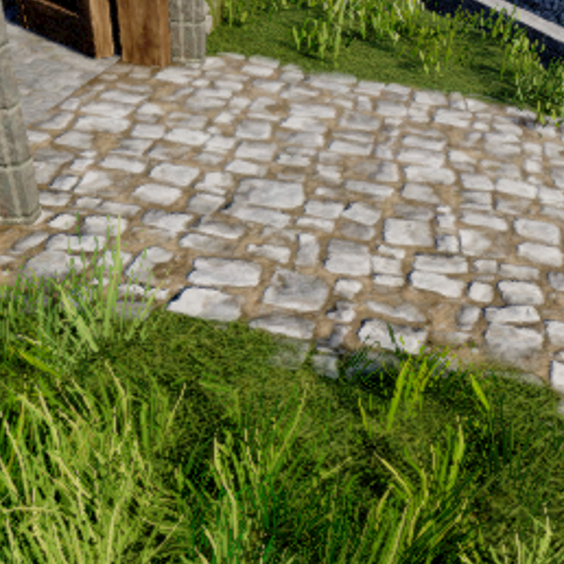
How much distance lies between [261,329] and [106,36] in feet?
14.7

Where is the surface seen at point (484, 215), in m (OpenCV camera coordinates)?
(1.56, -0.51, 5.16)

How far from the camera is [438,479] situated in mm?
3064

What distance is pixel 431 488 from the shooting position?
309 cm

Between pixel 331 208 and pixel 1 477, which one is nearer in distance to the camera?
pixel 1 477

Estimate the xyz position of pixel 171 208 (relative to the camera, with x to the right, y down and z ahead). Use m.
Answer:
(-0.73, -0.51, 5.06)

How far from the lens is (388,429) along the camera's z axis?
340 centimetres

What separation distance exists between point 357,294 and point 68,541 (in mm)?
2222

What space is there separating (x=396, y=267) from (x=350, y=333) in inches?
31.2

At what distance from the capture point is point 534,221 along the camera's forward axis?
510 cm

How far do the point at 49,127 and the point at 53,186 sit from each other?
103 centimetres

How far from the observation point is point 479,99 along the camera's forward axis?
719cm

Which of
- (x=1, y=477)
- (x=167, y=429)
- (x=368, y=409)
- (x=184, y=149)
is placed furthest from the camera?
(x=184, y=149)

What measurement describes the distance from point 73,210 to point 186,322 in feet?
4.78

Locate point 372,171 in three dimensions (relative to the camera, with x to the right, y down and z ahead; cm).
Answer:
(78, -90, 568)

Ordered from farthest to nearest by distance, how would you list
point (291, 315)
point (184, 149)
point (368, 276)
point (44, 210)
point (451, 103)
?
point (451, 103) > point (184, 149) > point (44, 210) > point (368, 276) > point (291, 315)

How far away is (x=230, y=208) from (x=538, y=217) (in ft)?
7.64

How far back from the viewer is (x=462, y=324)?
4120 mm

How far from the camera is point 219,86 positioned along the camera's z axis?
702cm

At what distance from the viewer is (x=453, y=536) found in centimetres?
293

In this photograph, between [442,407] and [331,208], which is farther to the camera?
[331,208]

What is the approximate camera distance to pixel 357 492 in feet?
10.2

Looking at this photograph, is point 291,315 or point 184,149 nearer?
point 291,315
